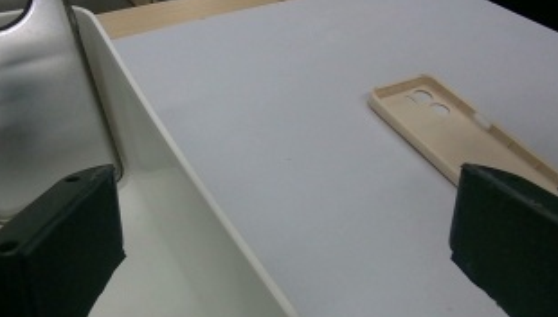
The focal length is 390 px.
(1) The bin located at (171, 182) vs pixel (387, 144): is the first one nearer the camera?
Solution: Yes.
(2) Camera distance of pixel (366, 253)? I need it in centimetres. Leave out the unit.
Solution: 24.7
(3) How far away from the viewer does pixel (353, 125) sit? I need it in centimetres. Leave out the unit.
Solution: 33.6
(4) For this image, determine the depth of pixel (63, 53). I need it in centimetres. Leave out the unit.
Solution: 21.8
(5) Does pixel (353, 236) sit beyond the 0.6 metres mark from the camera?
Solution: No.
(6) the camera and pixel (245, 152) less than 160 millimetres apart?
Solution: No.
